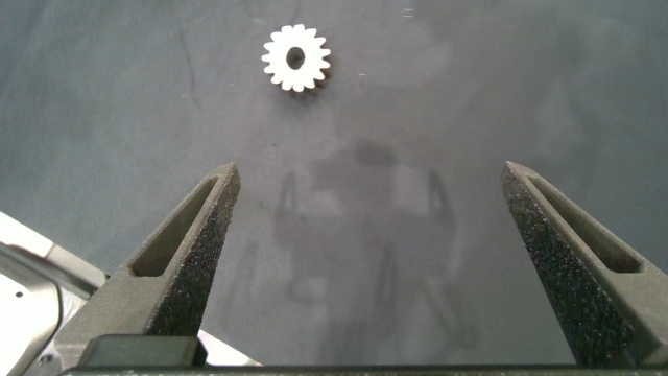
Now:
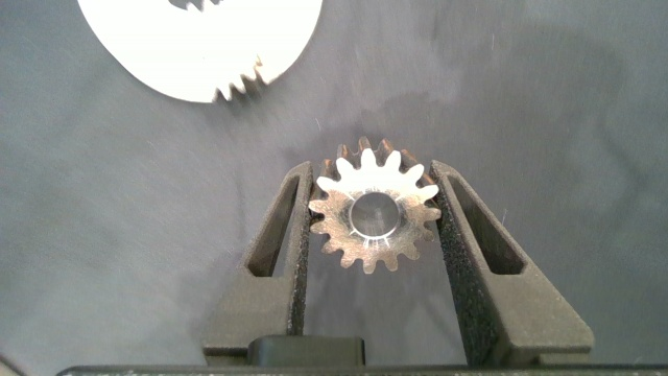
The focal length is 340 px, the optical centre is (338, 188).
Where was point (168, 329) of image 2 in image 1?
[149, 177]
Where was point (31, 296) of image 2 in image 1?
[36, 172]
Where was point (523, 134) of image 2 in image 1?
out of view
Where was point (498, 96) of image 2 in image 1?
out of view
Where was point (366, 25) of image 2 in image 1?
out of view
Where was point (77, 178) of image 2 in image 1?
[52, 62]
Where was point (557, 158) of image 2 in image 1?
out of view
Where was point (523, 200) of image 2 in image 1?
out of view
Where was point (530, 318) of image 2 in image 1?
on the gripper
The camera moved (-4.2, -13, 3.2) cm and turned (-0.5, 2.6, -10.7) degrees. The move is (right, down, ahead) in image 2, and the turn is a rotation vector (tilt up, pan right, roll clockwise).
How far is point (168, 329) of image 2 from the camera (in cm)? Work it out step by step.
In image 1: (149, 177)
Lens distortion: small
Without the rotation = (149, 177) rotated by (0.5, -2.6, 10.7) degrees = (134, 136)
Parallax in y = 136 − 329 = -193 px
Pixels from centre = 136 − 188 = -52 px
Depth = (focal length × move down − pixels from centre × move ahead) / parallax = (340 × (-13) − (-52) × 3.2) / (-193) = (-4420 − (-166.4)) / (-193) = -4253.6 / (-193) = 22.0 cm
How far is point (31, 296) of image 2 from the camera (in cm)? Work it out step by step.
In image 1: (36, 172)
Lens distortion: small
Without the rotation = (36, 172) rotated by (0.5, -2.6, 10.7) degrees = (16, 109)
Parallax in y = 109 − 296 = -187 px
Pixels from centre = 109 − 188 = -79 px
Depth = (focal length × move down − pixels from centre × move ahead) / parallax = (340 × (-13) − (-79) × 3.2) / (-187) = (-4420 − (-252.8)) / (-187) = -4167.2 / (-187) = 22.3 cm
